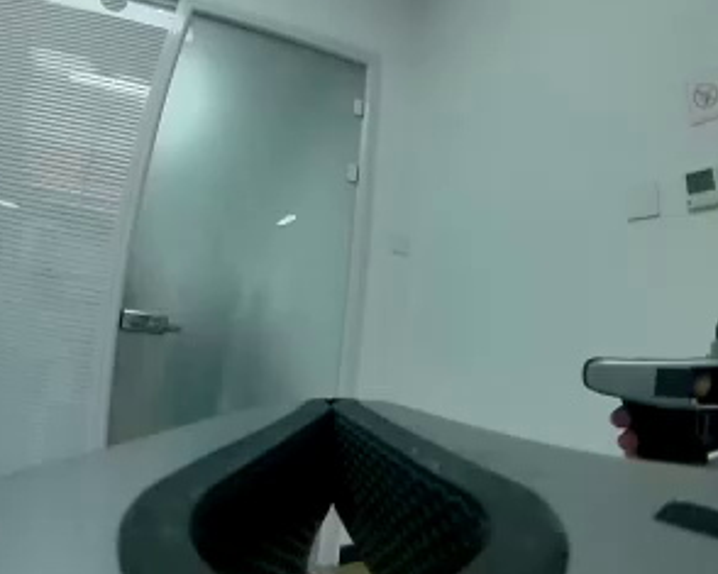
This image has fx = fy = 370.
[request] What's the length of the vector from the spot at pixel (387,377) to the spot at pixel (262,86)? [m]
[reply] The distance separating the spot at pixel (387,377) and the spot at pixel (262,86) is roughly 1.30 m.
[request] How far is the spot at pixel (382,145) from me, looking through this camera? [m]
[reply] In this image, the depth of the spot at pixel (382,145) is roughly 1.52 m.
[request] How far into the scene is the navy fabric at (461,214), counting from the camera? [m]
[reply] I don't see the navy fabric anywhere in the frame.
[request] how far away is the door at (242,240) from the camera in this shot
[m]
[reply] From the viewpoint of this photo, the door at (242,240) is 1.30 m away.
